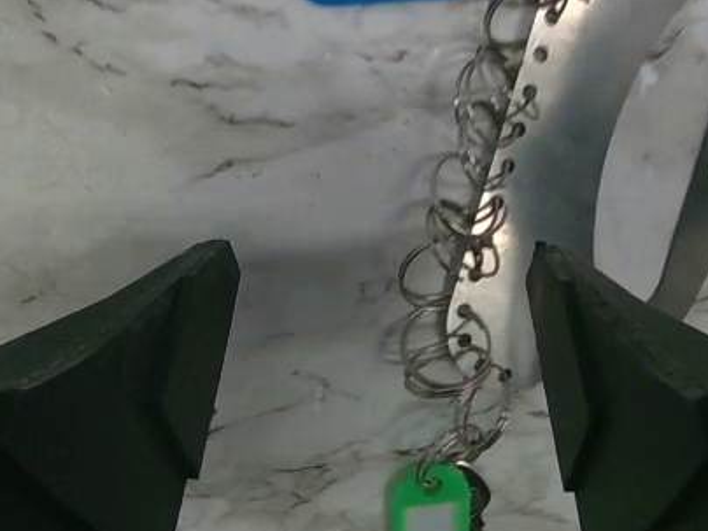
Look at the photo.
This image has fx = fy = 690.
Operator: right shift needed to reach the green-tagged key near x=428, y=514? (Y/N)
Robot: Y
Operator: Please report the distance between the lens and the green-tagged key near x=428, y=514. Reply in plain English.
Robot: That's 19.4 centimeters.
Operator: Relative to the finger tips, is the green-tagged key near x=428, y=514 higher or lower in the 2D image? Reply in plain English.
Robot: The green-tagged key near x=428, y=514 is lower in the 2D image.
